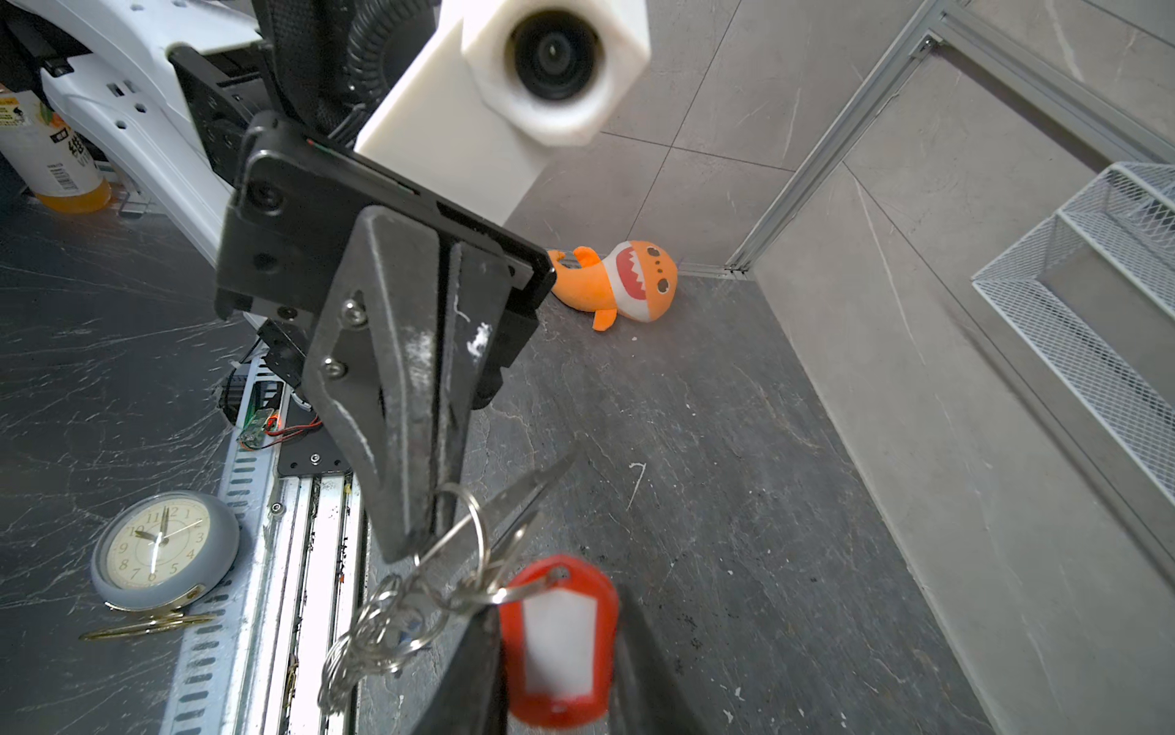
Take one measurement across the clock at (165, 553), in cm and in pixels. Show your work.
Actual size ≈ 9.0 cm
Edge pixels: (134, 505), (196, 599)
Size in the image = √((196 - 134)² + (599 - 505)²) = 113 px
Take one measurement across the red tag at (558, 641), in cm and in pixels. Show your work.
Actual size ≈ 2.0 cm
Edge pixels: (502, 636), (612, 647)
Size in the image = √((612 - 502)² + (647 - 636)²) = 111 px
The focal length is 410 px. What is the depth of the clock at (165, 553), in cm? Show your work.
Depth = focal length × actual size / size in the image = 410 × 9.0 / 113 = 32.7 cm
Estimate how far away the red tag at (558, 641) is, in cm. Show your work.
Depth = focal length × actual size / size in the image = 410 × 2.0 / 111 = 7.4 cm
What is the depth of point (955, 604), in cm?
54.9
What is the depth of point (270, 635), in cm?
35.6
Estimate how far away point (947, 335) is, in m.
0.568
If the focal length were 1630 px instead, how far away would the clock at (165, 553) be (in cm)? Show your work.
Depth = focal length × actual size / size in the image = 1630 × 9.0 / 113 = 129.8 cm
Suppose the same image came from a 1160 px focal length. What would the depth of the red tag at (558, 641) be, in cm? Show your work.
Depth = focal length × actual size / size in the image = 1160 × 2.0 / 111 = 20.9 cm
